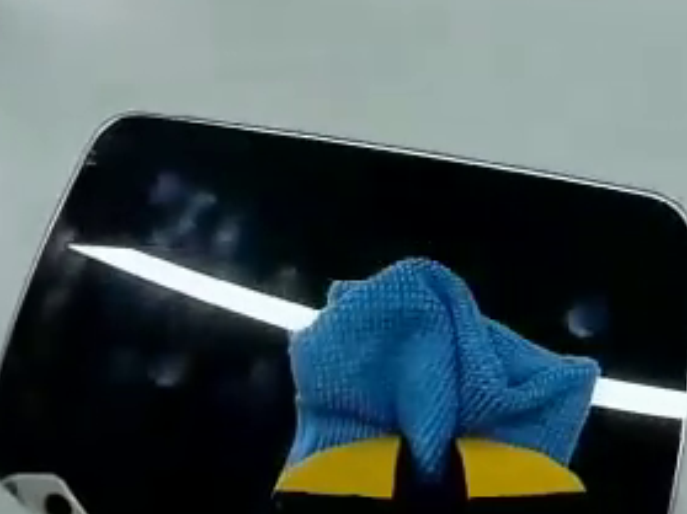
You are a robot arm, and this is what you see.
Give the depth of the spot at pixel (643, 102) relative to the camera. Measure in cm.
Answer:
16.2
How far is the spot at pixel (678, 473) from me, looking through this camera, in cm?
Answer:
11.3
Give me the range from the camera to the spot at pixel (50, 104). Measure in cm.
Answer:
22.5
